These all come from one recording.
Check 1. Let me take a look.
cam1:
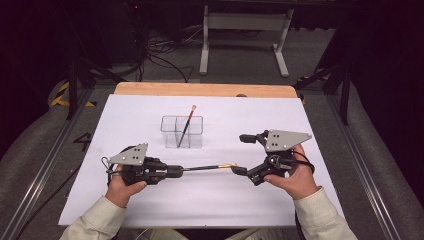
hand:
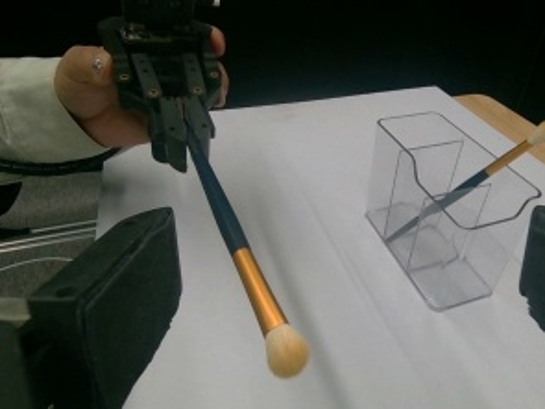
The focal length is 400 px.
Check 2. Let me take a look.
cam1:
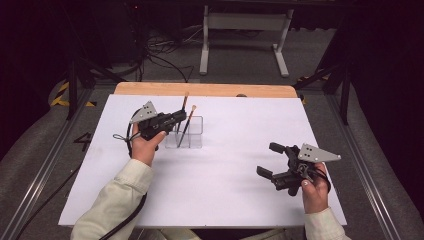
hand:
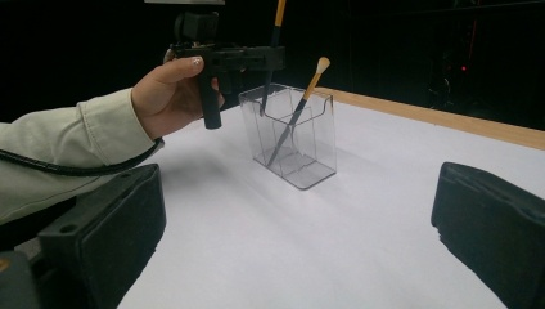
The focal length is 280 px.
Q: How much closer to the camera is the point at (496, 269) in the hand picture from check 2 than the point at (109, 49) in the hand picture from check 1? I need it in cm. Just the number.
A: 19.5
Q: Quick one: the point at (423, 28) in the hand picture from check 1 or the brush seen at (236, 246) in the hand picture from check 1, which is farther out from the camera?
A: point at (423, 28) in the hand picture from check 1
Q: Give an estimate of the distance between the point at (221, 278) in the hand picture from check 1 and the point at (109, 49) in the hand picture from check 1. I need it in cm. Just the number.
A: 18.2
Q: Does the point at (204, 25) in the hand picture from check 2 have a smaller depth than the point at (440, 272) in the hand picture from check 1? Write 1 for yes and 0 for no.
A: 0
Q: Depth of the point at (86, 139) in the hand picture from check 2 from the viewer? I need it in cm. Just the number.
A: 34.7
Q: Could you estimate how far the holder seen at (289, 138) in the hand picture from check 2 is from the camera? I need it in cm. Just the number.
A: 30.9
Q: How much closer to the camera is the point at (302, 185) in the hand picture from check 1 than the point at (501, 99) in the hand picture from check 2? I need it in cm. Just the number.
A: 102.8
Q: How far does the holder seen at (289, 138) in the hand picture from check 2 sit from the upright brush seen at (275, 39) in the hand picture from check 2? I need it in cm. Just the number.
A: 11.3
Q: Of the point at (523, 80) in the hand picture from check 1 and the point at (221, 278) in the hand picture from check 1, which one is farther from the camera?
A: point at (523, 80) in the hand picture from check 1
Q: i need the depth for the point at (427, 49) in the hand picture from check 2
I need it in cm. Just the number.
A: 143.0
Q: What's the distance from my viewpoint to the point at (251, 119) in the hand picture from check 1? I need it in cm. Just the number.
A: 54.9
